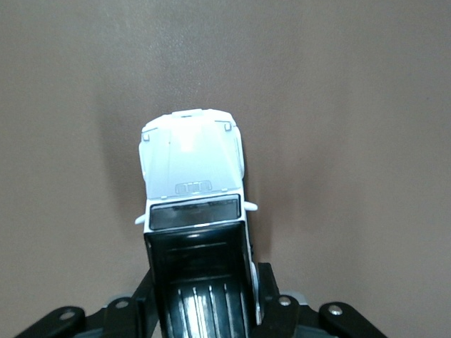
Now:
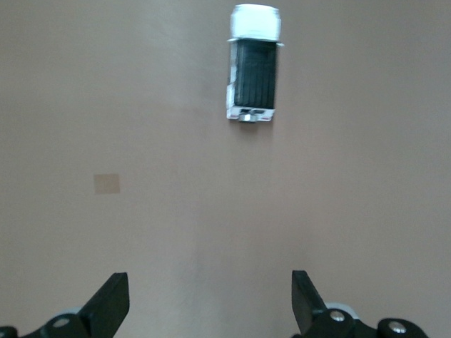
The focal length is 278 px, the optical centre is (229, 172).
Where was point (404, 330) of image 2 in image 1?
on the gripper
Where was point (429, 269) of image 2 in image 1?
out of view
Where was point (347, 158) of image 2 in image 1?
[414, 80]
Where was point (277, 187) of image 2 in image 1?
[275, 158]
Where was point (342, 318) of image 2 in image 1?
on the gripper
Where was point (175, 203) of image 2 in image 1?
[74, 215]
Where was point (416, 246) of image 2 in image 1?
out of view
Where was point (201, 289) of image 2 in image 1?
out of view
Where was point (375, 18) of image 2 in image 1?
out of view
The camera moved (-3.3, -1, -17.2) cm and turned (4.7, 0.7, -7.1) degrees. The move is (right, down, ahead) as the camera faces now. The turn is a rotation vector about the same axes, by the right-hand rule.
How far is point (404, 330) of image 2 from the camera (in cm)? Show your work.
Match in image 1: it moves with the camera, so can't triangulate
Estimated depth ≈ 9.2 cm
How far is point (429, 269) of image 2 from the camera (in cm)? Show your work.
Match in image 1: out of view, so can't triangulate
Estimated depth ≈ 35.0 cm
